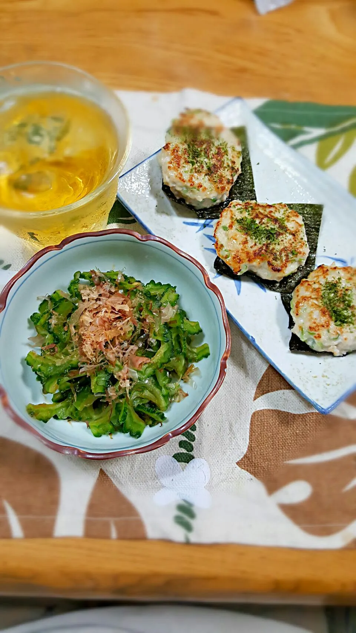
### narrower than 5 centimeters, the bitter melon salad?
no

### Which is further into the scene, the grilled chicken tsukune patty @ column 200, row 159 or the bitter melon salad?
grilled chicken tsukune patty

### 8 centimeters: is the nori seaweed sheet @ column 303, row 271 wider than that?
no

